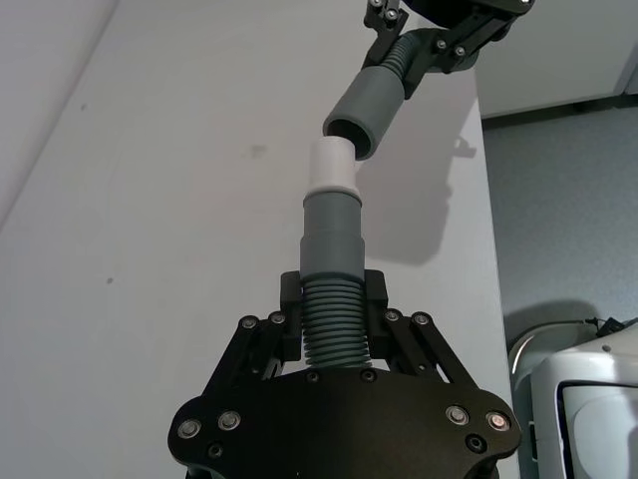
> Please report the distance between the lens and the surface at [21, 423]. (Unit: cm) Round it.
approximately 27 centimeters
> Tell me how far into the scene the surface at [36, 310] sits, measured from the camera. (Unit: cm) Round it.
approximately 32 centimeters
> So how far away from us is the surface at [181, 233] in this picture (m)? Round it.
approximately 0.35 meters
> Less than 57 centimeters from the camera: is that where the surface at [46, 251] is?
yep
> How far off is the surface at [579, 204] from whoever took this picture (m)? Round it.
approximately 1.08 meters
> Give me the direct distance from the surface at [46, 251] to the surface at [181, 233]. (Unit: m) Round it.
approximately 0.13 meters
